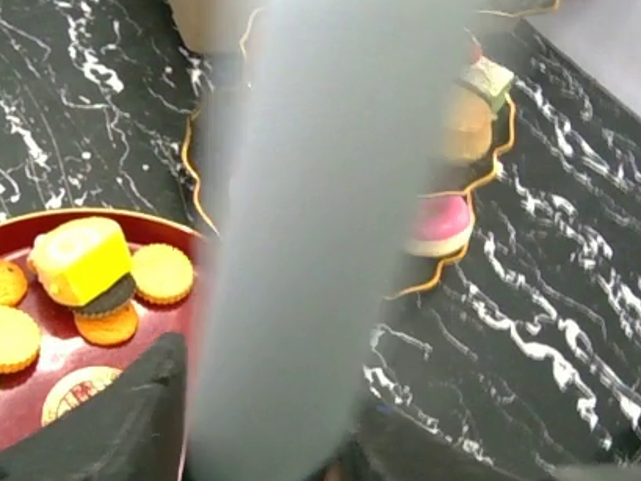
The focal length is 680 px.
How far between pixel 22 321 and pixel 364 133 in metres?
0.407

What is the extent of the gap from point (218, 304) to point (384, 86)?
34 mm

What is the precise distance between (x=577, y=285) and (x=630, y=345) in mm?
66

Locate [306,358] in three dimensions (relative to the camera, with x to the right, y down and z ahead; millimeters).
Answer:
(-2, 15, 86)

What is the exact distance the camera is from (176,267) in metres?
0.489

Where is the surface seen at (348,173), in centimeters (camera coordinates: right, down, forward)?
(0.3, -0.7, 7.4)

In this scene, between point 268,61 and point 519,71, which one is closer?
point 268,61

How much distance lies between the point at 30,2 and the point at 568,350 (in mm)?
580

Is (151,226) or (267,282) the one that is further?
(151,226)

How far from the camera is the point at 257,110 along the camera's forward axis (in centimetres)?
7.1

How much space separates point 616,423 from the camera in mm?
557

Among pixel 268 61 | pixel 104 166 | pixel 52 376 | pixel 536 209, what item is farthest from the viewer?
pixel 536 209

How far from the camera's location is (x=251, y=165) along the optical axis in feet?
0.243

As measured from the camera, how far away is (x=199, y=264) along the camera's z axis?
1.666 feet

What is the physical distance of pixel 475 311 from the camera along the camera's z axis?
57.7cm

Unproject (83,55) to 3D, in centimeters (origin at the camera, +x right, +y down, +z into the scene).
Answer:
(-21.8, -17.0, 60.8)

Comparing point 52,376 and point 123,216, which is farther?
point 123,216

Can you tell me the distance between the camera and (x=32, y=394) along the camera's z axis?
16.16 inches

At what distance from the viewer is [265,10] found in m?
0.066

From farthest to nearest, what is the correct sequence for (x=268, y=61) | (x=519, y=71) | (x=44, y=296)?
1. (x=519, y=71)
2. (x=44, y=296)
3. (x=268, y=61)

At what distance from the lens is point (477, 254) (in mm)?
616

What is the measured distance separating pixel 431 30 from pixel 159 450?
66 mm
